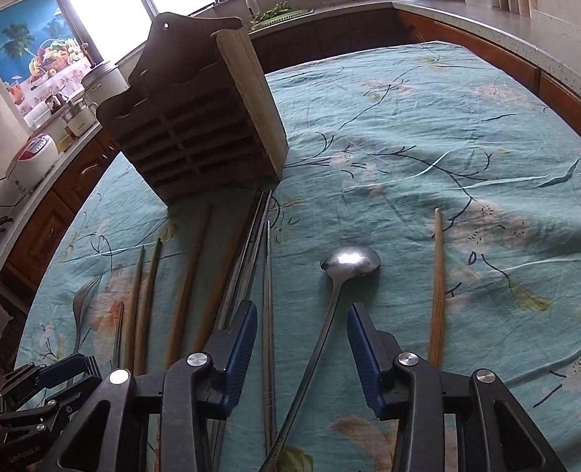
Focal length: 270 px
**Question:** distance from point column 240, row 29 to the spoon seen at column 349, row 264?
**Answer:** 0.204 metres.

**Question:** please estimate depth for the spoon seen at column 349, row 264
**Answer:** 0.155 metres.

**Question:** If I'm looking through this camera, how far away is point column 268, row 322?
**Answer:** 0.157 metres.

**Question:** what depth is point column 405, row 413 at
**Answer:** 0.061 metres.

